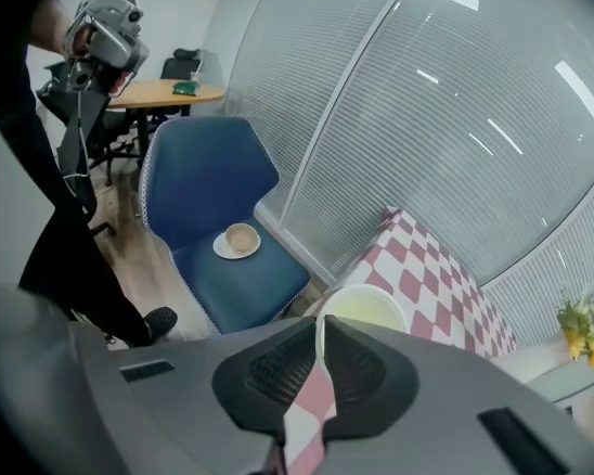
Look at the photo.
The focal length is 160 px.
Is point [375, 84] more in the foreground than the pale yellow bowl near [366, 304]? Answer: No
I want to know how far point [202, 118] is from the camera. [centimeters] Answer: Approximately 36.8 centimeters.
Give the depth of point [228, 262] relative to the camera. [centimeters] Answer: Roughly 57.0 centimeters.
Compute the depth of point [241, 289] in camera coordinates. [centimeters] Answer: Point [241, 289] sits about 53.0 centimeters away.
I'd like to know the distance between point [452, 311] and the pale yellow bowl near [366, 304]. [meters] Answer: My estimate is 0.467 meters.
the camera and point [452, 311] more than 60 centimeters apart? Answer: No
